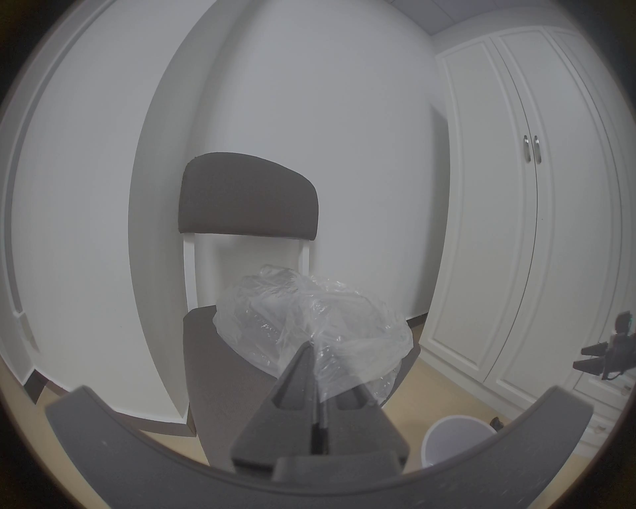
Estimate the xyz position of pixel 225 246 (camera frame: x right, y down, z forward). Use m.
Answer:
(-0.310, -0.030, 0.528)

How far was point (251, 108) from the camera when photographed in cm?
46.1

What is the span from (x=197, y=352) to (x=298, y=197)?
436mm

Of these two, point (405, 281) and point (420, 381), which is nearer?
point (420, 381)

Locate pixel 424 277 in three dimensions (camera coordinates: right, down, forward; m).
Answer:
(0.710, 0.150, 1.034)

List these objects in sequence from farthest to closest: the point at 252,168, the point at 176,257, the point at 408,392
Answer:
1. the point at 408,392
2. the point at 176,257
3. the point at 252,168

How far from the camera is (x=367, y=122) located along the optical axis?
649 mm

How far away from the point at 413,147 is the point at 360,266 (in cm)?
73.8

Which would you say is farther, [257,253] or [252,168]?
[257,253]

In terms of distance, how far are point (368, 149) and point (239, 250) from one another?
2.239 feet

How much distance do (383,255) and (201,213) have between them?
779mm

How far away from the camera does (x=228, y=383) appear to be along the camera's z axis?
166 mm

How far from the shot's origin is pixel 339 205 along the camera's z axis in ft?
2.22

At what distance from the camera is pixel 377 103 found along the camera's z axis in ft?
2.13

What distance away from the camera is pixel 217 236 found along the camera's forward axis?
0.51 metres

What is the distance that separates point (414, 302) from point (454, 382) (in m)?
0.56

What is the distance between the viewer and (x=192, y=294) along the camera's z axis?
0.33 metres

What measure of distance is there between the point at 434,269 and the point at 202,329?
130.1 centimetres

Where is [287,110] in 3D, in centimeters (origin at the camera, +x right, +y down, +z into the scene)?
(-11.6, -53.6, 51.1)

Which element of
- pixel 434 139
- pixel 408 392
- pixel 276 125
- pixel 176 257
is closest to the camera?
pixel 176 257

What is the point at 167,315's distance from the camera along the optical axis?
35.1 cm

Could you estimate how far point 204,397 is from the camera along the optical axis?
5.49 inches

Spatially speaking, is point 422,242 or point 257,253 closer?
point 257,253
